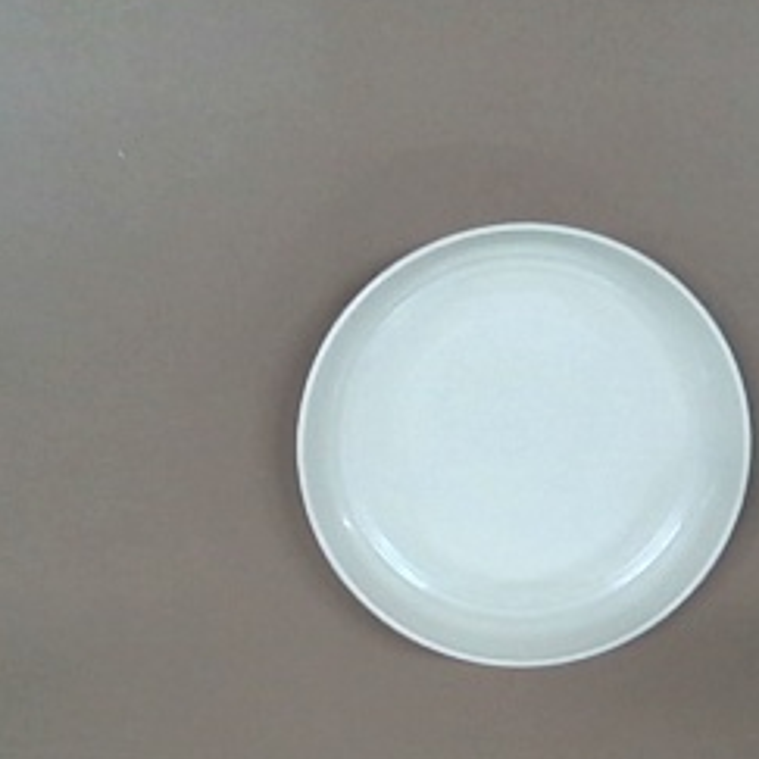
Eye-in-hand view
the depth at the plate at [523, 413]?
Approximately 545 mm
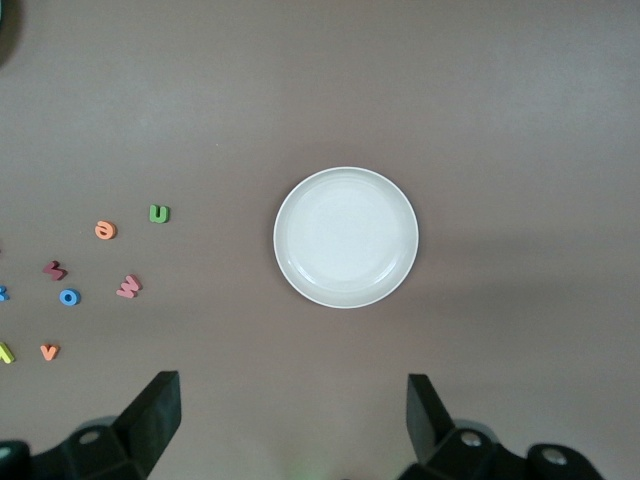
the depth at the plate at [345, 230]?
Approximately 546 mm
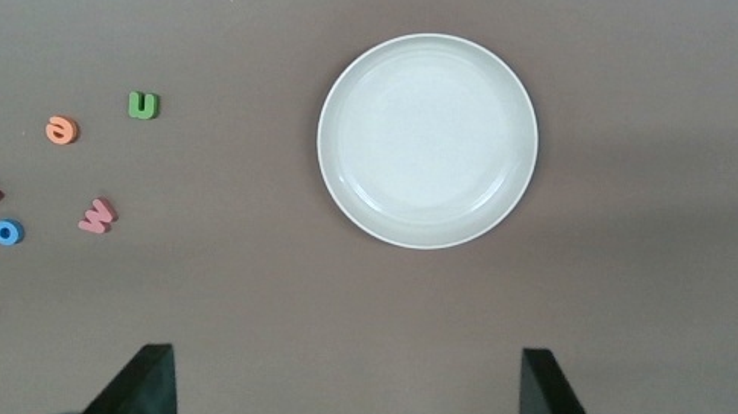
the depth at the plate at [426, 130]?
Approximately 546 mm
